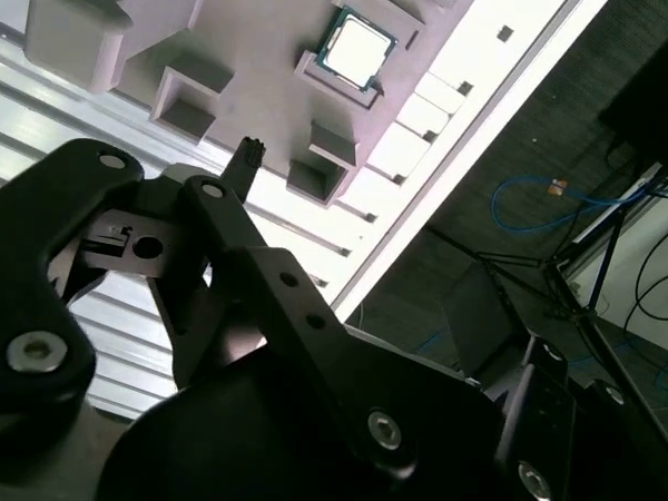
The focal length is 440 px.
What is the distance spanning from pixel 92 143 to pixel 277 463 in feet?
0.259

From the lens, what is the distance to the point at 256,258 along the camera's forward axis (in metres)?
0.086

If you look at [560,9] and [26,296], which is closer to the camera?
[26,296]

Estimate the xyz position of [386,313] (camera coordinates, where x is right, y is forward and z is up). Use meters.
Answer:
(0.192, 1.600, -0.227)

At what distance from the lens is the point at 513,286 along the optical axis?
1457 millimetres

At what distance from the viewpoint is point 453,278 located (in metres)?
1.495

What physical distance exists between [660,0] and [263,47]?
1.155 meters

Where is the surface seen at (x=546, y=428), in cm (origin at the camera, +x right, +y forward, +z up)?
(3.9, 8.1, -3.3)

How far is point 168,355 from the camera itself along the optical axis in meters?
0.455

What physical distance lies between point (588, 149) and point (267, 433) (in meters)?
1.382

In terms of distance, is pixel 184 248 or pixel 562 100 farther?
pixel 562 100

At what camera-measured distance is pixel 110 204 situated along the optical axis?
89mm

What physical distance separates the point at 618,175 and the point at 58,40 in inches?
56.51

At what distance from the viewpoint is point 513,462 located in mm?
69

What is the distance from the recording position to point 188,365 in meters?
0.101

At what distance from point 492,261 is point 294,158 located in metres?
1.159

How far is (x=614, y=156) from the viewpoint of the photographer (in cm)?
121.3

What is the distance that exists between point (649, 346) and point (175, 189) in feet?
6.144

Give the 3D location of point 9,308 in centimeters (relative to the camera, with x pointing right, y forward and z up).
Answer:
(-4.4, 5.9, -0.8)

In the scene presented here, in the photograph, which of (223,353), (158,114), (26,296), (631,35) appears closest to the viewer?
(26,296)

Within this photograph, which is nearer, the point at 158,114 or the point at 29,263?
the point at 29,263

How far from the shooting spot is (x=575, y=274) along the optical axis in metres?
1.292

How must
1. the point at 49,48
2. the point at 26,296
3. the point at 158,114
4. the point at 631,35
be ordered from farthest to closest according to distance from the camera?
the point at 631,35, the point at 158,114, the point at 49,48, the point at 26,296
